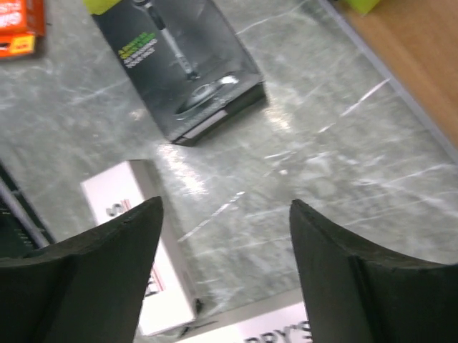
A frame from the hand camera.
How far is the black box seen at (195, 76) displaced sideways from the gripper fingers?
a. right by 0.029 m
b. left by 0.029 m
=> b. left by 0.029 m
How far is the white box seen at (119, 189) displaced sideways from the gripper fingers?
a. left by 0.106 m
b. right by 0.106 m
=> a. left by 0.106 m
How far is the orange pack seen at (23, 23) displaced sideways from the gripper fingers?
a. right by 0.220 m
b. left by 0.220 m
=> b. left by 0.220 m
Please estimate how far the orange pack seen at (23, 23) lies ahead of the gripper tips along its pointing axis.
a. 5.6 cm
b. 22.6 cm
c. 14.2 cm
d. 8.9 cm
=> b. 22.6 cm
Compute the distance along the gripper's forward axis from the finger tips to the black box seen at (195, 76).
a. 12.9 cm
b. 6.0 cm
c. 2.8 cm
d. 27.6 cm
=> a. 12.9 cm
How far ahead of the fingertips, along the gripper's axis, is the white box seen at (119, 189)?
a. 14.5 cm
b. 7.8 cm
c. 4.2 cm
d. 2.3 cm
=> b. 7.8 cm
